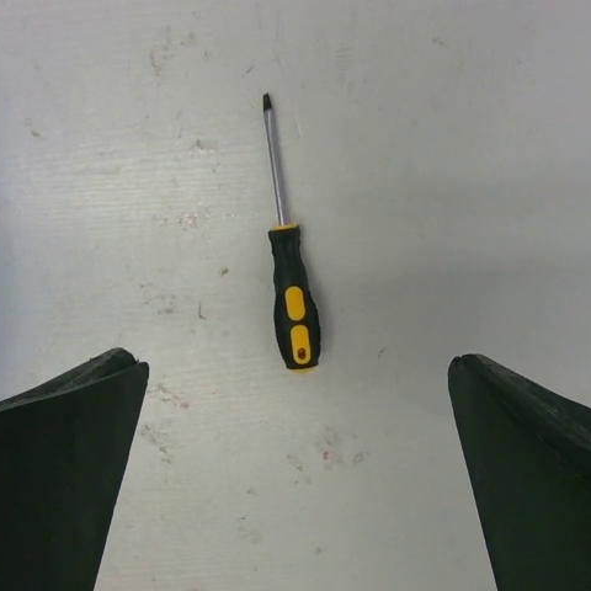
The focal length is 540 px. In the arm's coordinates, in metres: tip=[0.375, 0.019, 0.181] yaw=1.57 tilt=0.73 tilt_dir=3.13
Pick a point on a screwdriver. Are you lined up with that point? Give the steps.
Screwdriver: pixel (296, 319)
Going straight down, the gripper lands at: (296, 288)
Gap right in the picture ~ 0.000 m
Gap up in the picture ~ -0.017 m
Picture right, in the arm's axes = (cos(yaw), sin(yaw)) = (cos(1.57), sin(1.57)) = (0.001, 1.000)
Picture up, in the arm's axes = (-sin(yaw), cos(yaw)) = (-1.000, 0.001)
Move = gap right * picture right + gap up * picture up = 0.000 * (0.001, 1.000) + (-0.017) * (-1.000, 0.001) = (0.017, 0.000) m
Goal = tip + move = (0.375, 0.019) + (0.017, 0.000) = (0.392, 0.019) m
Distance to move = sqrt(0.017**2 + 0.000**2) = 0.017 m
Lined up (within 0.02 m)? 0.017 < 0.02, so yes
